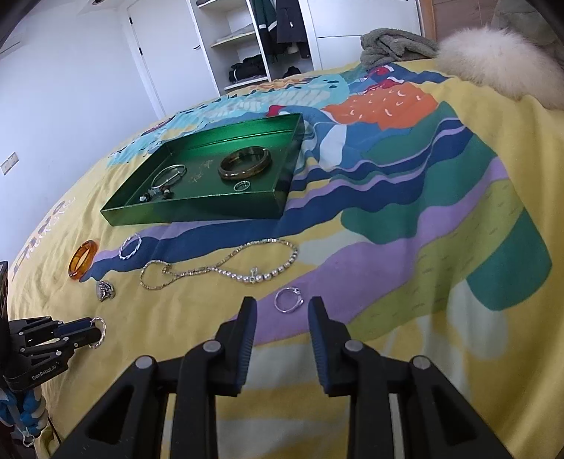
Compute the depth of the spot at pixel column 294, row 336 in camera coordinates. Reply in plain English. Maybe 0.133 m.
Estimate how far from the lens the spot at pixel column 353, row 352 is. Reply in plain English. Somewhere near 0.070 m.
How far into the scene is the spot at pixel column 273, row 209, counting from the camera? Reply in plain English. Somewhere near 0.216 m.
Say how far the spot at pixel column 110, row 283 is from the spot at pixel column 150, row 311. Reply in plain English. Looks like 0.097 m.
Now find how far the spot at pixel column 273, row 209 is from the spot at pixel column 353, row 352. Reply in plain English. ~0.162 m
